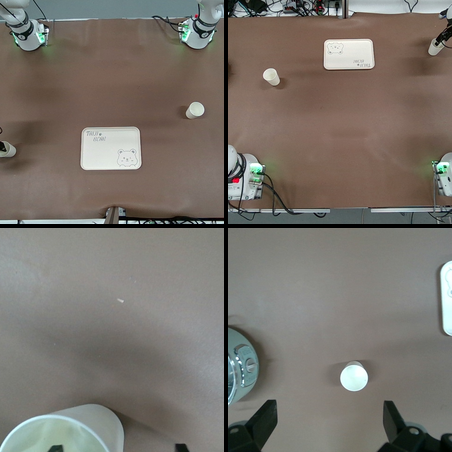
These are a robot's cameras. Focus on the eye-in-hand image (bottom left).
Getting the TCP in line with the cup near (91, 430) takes 1 cm left and 3 cm up.
